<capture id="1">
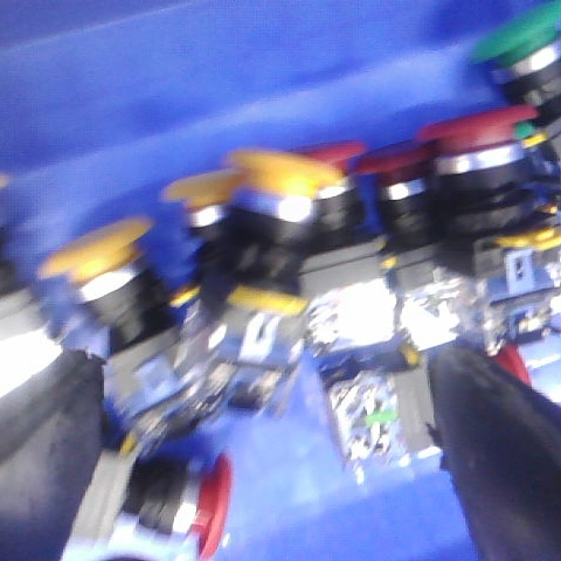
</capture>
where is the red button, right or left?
Right.

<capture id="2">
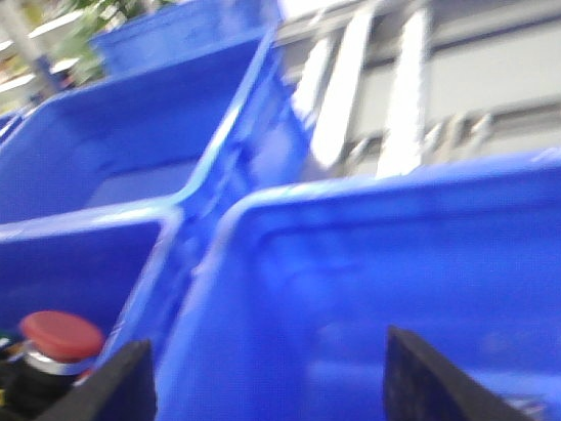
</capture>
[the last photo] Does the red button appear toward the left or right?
Left.

